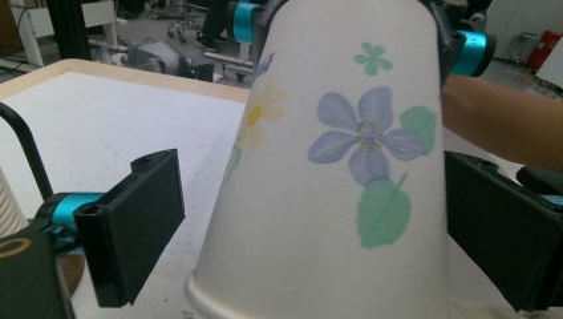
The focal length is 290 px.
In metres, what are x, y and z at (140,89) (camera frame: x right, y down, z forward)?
(-0.245, -0.121, 0.496)

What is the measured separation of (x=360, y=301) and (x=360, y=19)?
0.07 metres

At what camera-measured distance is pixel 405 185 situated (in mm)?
68

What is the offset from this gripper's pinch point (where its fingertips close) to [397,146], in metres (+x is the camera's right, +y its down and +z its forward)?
(0.019, -0.011, -0.043)

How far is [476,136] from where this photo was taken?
29.7 centimetres

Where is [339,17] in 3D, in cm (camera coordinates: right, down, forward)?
(1.5, -3.8, 7.7)

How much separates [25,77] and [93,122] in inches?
7.54

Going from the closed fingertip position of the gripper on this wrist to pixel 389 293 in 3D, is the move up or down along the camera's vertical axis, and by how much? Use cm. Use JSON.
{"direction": "down", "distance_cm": 2.2}

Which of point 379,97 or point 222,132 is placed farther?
point 222,132

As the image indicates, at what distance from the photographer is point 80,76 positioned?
49.8 centimetres

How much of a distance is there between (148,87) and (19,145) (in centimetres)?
22.5

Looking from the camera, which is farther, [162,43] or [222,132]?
[162,43]

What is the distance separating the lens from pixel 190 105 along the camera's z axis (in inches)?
18.89

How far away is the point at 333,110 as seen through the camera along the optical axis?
0.234 ft

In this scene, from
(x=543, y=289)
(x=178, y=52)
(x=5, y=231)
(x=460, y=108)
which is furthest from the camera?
(x=178, y=52)

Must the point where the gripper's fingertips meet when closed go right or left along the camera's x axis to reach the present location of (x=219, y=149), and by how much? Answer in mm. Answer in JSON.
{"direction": "left", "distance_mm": 93}

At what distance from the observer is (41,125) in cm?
36.5

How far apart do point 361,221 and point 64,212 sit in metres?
0.07

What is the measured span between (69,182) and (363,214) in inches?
12.96

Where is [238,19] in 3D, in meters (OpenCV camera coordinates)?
(-0.018, -0.057, 0.117)

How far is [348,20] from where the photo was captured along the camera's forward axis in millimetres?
77

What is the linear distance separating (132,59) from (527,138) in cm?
211.1

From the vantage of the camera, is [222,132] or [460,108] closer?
[460,108]

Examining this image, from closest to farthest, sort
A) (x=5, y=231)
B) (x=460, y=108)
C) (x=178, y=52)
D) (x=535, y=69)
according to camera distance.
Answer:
1. (x=5, y=231)
2. (x=460, y=108)
3. (x=178, y=52)
4. (x=535, y=69)

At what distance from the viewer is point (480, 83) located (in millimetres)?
276

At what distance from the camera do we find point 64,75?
0.49m

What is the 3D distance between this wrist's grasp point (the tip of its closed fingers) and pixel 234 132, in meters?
0.33
